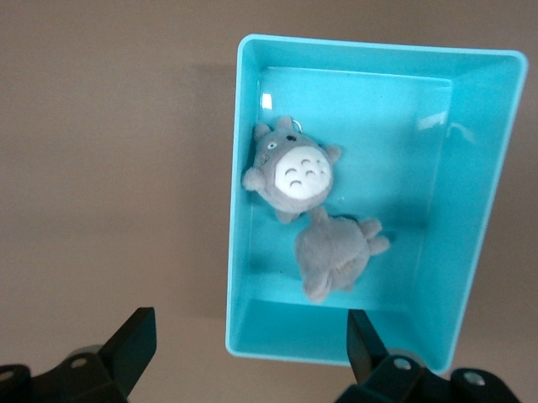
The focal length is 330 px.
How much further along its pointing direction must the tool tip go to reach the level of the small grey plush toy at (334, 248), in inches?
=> ~7.5 inches.
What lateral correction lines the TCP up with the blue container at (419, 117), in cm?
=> Right: 18.1 centimeters.
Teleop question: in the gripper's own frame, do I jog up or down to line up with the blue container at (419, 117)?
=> Up.
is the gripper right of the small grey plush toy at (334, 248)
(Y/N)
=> N.
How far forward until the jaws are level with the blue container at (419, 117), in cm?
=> ~22.6 centimeters.
